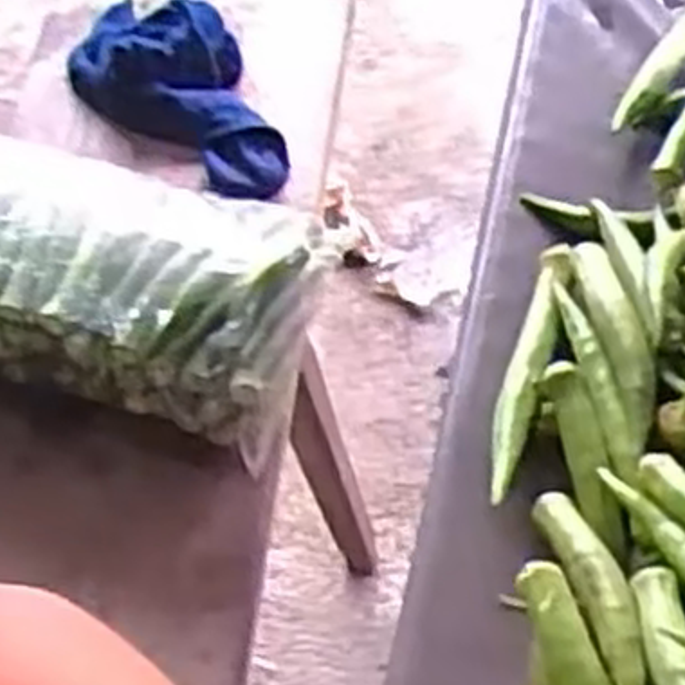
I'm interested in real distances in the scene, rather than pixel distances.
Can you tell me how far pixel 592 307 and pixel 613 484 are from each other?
0.088 meters

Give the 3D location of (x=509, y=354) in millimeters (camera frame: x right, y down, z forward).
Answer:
(74, 5, 613)

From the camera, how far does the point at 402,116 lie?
176.4 centimetres

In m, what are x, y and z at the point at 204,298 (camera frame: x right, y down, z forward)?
(-0.085, -0.027, 0.877)

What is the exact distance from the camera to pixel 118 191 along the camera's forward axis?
96.1 cm

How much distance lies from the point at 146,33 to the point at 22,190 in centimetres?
18.3

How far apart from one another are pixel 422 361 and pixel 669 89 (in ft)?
2.718

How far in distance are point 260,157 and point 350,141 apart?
68.9cm

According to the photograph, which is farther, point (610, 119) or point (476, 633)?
point (610, 119)

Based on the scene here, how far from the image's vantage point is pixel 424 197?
5.540 feet

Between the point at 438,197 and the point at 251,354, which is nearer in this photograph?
the point at 251,354

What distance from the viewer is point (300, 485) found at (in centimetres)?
138.4

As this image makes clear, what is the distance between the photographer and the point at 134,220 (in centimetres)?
96.6

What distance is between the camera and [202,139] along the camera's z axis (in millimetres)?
1085

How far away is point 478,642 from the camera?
52.2 cm

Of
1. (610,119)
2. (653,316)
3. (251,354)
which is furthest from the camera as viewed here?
(251,354)

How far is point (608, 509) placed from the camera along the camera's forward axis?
21.86 inches

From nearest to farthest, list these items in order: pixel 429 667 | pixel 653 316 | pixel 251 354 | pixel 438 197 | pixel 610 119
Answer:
pixel 429 667 → pixel 653 316 → pixel 610 119 → pixel 251 354 → pixel 438 197

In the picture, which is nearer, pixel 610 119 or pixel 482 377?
pixel 482 377

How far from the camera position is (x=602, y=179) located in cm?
69.9

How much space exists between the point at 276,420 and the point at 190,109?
0.326 m

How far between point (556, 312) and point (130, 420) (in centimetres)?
40.7

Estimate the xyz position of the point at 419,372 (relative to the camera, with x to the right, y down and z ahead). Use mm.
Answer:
(84, 33, 1523)
